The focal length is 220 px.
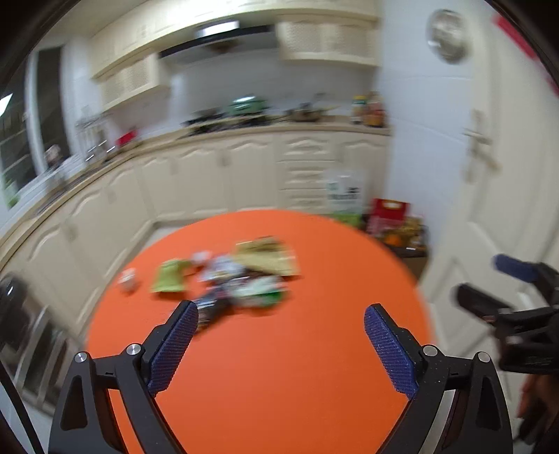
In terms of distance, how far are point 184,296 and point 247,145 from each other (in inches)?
53.57

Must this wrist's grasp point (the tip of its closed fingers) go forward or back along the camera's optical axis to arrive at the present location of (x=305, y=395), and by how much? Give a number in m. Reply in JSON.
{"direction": "forward", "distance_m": 0.085}

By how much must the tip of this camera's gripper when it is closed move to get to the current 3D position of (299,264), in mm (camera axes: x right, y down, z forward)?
(36, 3, 280)

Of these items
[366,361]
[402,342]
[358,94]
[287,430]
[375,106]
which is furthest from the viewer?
[358,94]

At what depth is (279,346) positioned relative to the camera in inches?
10.85

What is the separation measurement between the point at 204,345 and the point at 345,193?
1.454 meters

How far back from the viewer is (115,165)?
4.236 feet

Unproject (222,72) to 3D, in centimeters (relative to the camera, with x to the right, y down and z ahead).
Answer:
(-52.0, -153.0, 153.6)

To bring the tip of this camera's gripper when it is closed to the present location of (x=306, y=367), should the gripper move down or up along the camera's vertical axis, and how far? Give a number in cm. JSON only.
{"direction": "down", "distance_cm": 11.7}

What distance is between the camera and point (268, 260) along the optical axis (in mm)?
387

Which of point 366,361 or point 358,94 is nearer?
point 366,361

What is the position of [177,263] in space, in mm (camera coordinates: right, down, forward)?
(-189, 37, 385)

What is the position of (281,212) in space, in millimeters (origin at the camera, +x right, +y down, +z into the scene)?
(4, -78, 570)

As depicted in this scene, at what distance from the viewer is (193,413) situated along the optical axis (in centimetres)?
19.5

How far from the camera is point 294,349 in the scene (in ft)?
0.888

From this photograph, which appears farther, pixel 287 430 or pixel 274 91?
pixel 274 91

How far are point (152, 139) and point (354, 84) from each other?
1927mm

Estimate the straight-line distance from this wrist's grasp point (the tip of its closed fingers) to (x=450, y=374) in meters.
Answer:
0.100

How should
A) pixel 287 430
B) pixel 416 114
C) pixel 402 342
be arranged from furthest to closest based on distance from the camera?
pixel 416 114
pixel 287 430
pixel 402 342

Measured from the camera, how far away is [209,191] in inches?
66.47

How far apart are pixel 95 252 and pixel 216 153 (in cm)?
111.3

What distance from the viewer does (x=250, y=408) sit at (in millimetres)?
205

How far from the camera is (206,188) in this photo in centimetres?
167.2

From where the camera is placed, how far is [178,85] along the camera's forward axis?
1.576 metres

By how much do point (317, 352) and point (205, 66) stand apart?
225.9cm

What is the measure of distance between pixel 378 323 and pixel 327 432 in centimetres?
18.2
